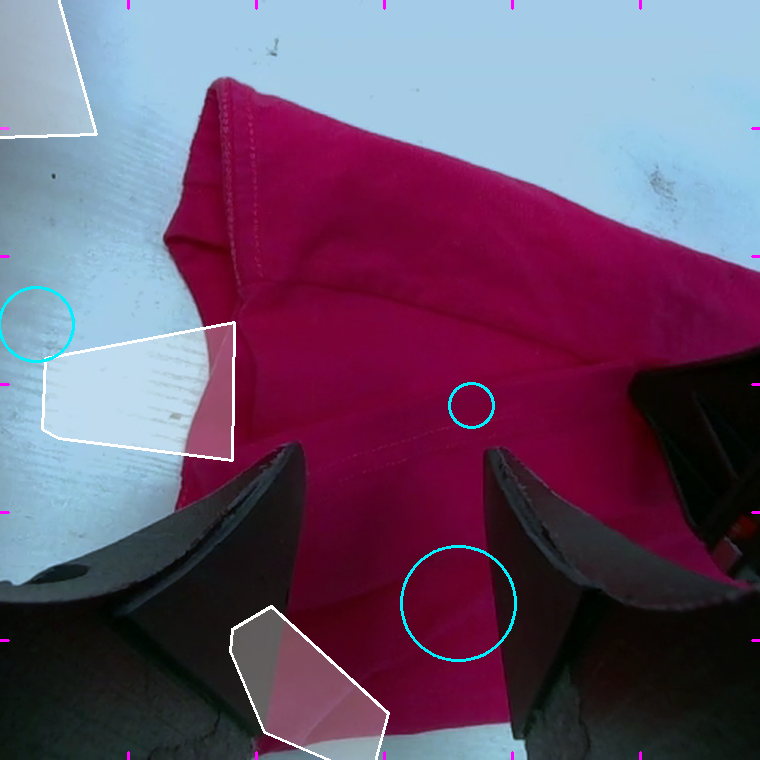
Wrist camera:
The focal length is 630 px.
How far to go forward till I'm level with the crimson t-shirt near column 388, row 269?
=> Roughly 3.7 inches ahead of the tips.
